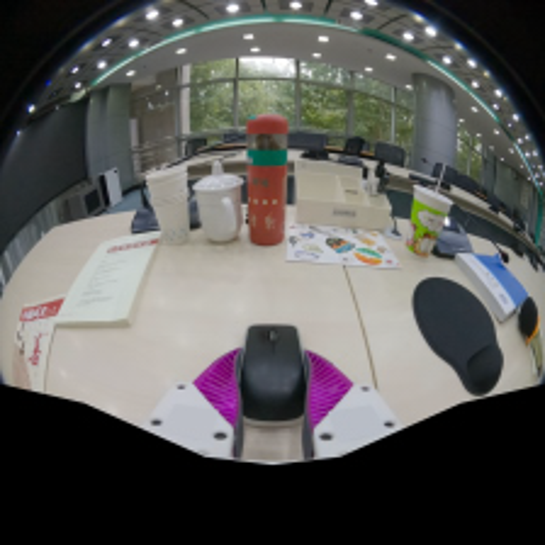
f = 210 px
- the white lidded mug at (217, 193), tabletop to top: 12 cm
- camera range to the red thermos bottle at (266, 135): 27 cm
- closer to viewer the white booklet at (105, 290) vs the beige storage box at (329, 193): the white booklet
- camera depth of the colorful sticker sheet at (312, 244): 38 cm
